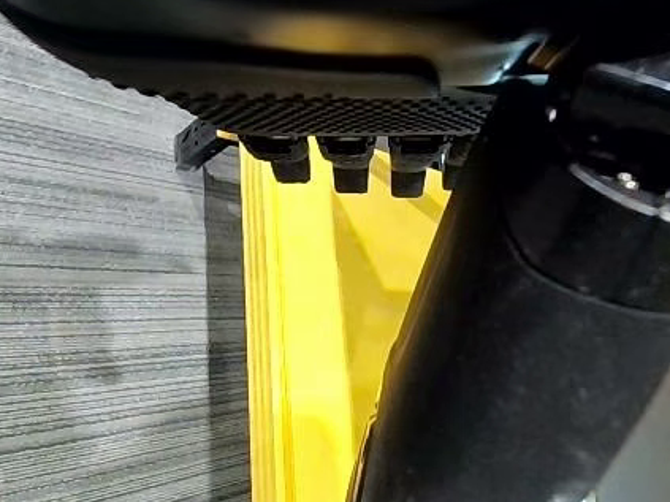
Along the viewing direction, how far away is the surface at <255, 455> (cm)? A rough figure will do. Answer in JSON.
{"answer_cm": 47}

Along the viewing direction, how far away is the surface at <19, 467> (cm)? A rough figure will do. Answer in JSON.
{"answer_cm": 52}

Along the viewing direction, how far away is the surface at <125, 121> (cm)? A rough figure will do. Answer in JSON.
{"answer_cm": 62}

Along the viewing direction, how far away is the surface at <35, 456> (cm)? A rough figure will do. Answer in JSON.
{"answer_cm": 53}

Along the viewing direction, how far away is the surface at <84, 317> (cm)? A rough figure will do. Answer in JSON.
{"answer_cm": 57}

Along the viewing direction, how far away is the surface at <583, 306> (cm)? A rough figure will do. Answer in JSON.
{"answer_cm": 6}

